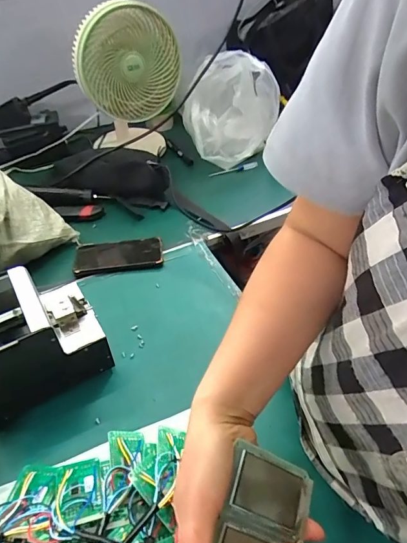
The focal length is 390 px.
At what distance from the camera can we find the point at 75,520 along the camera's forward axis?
38.8 cm

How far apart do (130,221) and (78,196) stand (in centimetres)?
14.9

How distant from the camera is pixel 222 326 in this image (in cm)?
63.2

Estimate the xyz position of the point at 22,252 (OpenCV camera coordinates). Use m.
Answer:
(-0.332, -0.035, 0.705)

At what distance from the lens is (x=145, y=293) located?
682 mm

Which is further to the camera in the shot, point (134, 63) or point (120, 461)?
point (134, 63)

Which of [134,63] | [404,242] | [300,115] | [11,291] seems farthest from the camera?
[134,63]

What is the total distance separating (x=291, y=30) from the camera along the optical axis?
1.057 metres

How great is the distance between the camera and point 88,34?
0.768 m

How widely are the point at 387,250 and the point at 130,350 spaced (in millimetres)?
436

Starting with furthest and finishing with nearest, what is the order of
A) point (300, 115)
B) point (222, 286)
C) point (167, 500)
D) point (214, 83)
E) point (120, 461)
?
point (214, 83)
point (222, 286)
point (120, 461)
point (167, 500)
point (300, 115)

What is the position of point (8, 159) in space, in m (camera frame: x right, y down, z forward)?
(-0.509, -0.292, 1.000)

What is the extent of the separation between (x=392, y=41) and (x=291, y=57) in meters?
1.022

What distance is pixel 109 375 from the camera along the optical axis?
566 millimetres

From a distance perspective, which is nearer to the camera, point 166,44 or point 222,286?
point 222,286

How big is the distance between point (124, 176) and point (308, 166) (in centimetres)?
63.8

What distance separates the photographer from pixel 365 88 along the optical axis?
233mm

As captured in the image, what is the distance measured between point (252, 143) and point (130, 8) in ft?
1.305

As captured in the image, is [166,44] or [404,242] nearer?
[404,242]

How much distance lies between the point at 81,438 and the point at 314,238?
389 mm

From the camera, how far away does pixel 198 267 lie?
0.729 metres

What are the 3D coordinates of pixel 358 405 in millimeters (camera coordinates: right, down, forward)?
(130, 112, 326)

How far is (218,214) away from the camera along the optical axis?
0.899 m
